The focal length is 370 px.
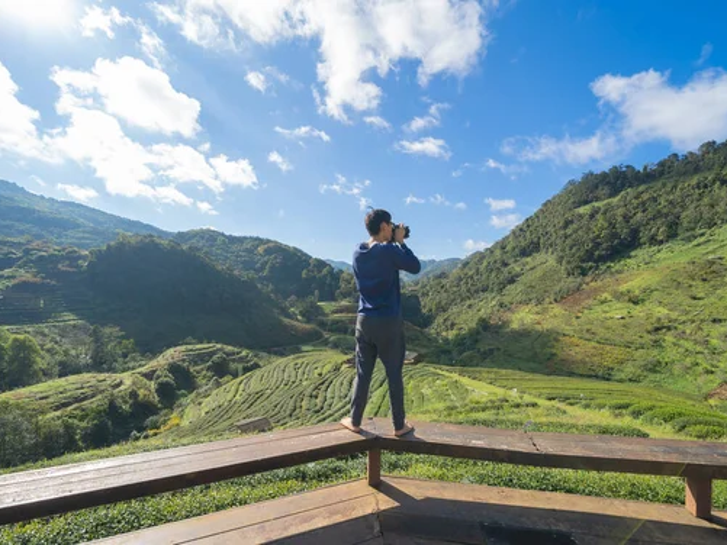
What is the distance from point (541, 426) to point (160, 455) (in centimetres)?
1548

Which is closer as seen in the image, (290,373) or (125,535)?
(125,535)

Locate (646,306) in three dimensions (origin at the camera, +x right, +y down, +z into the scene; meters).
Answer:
(41.89, 5.11, 53.50)

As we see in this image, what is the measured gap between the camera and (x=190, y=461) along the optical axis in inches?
111

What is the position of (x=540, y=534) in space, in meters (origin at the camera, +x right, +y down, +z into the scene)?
(1.30, 1.92, 2.68)

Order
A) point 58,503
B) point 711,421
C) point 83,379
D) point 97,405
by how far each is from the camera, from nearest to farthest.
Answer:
1. point 58,503
2. point 711,421
3. point 97,405
4. point 83,379

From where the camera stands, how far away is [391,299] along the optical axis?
3.27m

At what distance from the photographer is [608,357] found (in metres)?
46.3

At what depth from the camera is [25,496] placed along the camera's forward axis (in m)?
2.37

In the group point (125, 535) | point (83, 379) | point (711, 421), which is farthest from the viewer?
point (83, 379)

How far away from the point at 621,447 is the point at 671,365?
50.6m

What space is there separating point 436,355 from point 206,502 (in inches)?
2672

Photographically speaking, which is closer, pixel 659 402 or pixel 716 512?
pixel 716 512

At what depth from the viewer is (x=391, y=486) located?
3.46 m

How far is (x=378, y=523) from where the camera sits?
282 centimetres

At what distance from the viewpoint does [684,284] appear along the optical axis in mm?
52954

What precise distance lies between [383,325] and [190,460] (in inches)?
70.6

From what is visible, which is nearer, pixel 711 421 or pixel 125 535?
pixel 125 535

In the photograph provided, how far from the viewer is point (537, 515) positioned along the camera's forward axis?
115 inches

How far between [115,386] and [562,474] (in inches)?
2630

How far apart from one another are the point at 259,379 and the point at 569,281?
214 feet

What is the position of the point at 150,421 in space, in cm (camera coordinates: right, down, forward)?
(-2851, 2006, 5133)

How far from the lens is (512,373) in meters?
46.0
